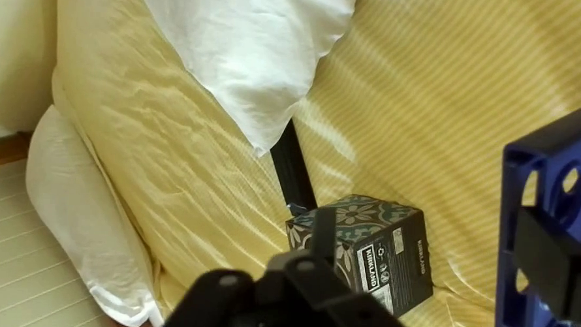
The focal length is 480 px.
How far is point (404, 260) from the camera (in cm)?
51.1
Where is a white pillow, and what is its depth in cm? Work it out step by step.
Pixel: (69, 193)
Opposite edges: (33, 133), (146, 319)
Size in pixels = sqrt((146 - 33)^2 + (319 - 133)^2) = 218 px
Physical size ≈ 64.3 cm
Distance from the camera = focal length * physical size / size in pixels = 480 * 64.3 / 218 = 141.6 cm
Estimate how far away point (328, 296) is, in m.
0.105
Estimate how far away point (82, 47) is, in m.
1.205
